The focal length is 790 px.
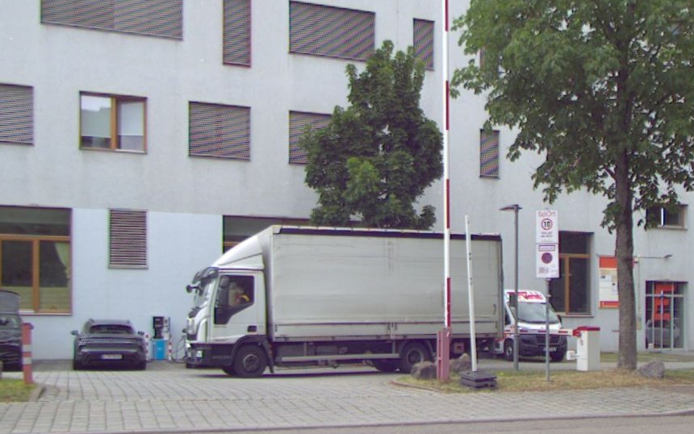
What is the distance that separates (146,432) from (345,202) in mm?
17888

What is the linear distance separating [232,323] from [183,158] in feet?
37.5

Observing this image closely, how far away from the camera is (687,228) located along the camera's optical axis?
35.3m

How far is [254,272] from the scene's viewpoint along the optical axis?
18800 millimetres

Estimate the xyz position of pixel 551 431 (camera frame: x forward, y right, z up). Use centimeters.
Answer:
(875, 233, -235)

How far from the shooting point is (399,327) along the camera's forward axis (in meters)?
19.6

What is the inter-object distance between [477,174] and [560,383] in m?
19.5

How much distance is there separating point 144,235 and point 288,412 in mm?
19045

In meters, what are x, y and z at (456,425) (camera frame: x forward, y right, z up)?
(9.34, 1.32, -2.41)

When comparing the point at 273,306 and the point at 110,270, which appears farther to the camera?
the point at 110,270

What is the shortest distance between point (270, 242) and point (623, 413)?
10169 millimetres

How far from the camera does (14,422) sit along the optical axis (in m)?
8.89

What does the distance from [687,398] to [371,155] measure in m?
17.0

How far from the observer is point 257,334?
60.9 ft

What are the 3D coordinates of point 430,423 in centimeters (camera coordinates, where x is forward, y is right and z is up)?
(946, 102, -243)

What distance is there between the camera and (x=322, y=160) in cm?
2667

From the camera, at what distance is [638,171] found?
1765 cm

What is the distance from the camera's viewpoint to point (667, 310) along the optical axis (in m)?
34.8

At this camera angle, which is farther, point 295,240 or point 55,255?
point 55,255

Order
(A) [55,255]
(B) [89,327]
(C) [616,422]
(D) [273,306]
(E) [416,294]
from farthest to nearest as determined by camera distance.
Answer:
1. (A) [55,255]
2. (B) [89,327]
3. (E) [416,294]
4. (D) [273,306]
5. (C) [616,422]

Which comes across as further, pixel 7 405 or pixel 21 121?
pixel 21 121

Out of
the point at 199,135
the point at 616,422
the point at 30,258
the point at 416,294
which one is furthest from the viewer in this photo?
the point at 199,135

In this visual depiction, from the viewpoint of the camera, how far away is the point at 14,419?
9175 millimetres
